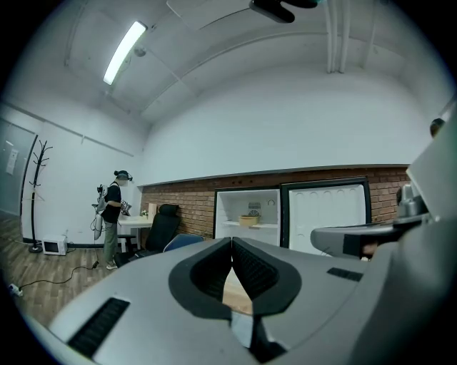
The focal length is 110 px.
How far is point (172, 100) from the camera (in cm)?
180.5
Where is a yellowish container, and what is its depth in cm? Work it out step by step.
Position in the image: (248, 221)
Edge pixels: (238, 220), (258, 220)
Size in pixels = 258 − 238 = 20 px
Physical size ≈ 11.9 cm
Depth = focal length × physical size ÷ size in pixels = 110 × 11.9 ÷ 20 = 65.5 cm
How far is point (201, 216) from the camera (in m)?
1.25
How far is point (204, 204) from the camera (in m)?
1.26
